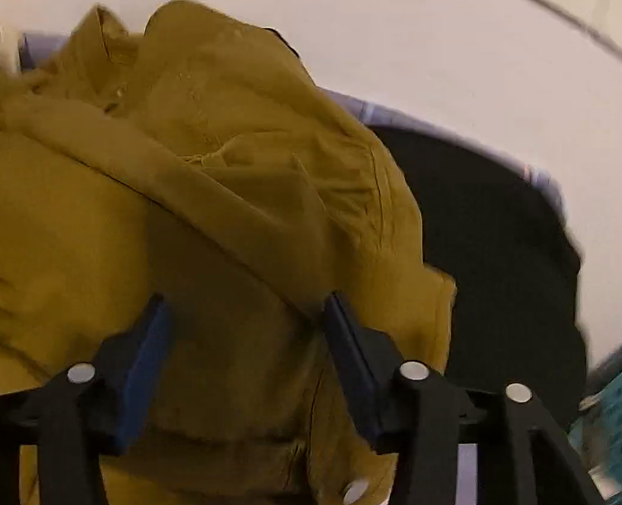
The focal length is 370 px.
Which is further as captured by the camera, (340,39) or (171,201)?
(340,39)

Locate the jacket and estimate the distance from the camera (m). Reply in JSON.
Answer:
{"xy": [124, 206], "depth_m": 0.127}

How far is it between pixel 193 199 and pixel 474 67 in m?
0.247

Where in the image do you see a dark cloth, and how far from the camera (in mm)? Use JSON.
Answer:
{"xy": [497, 230], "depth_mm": 251}

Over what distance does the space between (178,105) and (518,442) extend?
9.17 inches

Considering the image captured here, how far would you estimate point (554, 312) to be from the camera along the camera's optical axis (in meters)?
0.222

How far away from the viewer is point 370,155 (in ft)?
0.596

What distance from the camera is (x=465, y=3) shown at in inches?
8.42

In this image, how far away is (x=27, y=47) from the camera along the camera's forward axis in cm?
27.9

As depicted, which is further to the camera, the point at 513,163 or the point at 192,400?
the point at 513,163

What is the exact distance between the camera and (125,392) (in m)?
0.068

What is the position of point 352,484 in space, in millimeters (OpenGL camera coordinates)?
(18, -82, -112)

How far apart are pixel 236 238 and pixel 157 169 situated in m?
0.042

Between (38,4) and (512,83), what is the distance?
0.477m

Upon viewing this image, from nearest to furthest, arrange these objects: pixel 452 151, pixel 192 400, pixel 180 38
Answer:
pixel 192 400 < pixel 180 38 < pixel 452 151

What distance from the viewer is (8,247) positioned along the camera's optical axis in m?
0.120

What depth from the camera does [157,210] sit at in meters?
0.128

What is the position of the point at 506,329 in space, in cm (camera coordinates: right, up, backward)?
(12.5, -5.1, -20.8)

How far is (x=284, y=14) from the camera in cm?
24.7
